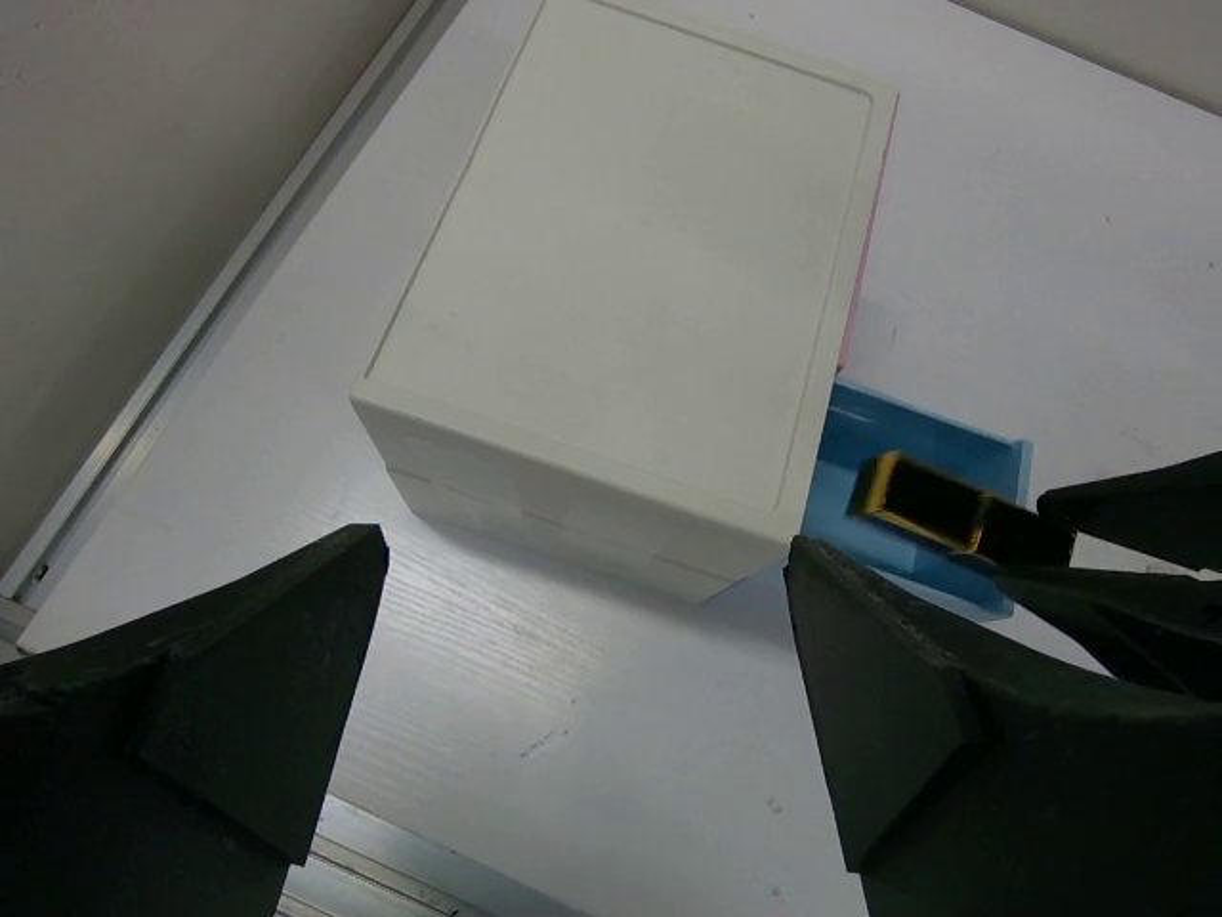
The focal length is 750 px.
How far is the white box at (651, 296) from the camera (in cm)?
29.1
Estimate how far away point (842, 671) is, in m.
0.114
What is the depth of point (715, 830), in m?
0.384
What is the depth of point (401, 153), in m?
0.491
